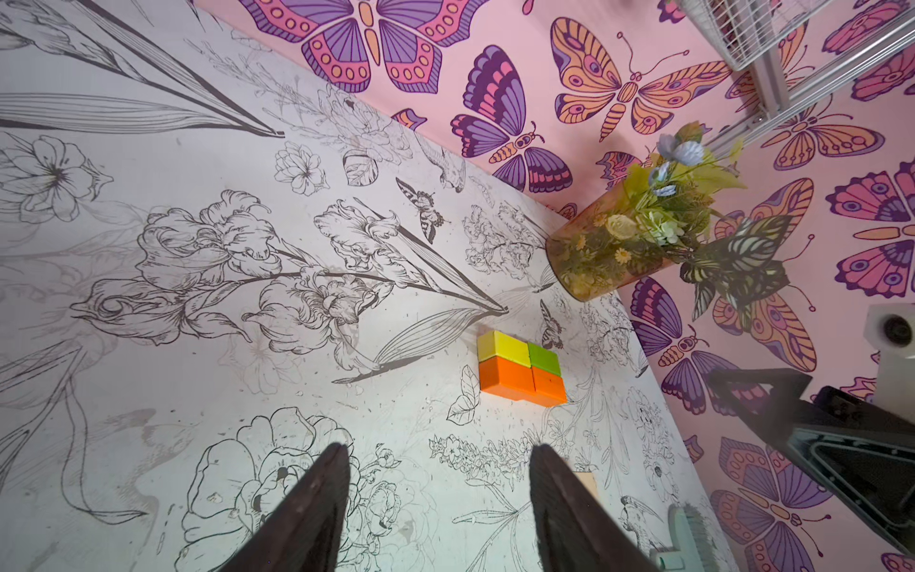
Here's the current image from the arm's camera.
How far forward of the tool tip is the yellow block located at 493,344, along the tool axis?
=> Roughly 232mm
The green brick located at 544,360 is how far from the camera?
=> Roughly 410mm
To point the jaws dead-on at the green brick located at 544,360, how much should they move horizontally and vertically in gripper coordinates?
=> Right: 131mm, down: 182mm
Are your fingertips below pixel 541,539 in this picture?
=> No
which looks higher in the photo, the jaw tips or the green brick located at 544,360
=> The green brick located at 544,360
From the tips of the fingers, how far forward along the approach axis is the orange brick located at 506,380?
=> Roughly 202mm
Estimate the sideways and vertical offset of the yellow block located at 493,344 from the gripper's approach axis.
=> Right: 58mm, down: 137mm
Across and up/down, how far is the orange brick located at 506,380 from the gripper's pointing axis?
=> Right: 69mm, down: 159mm
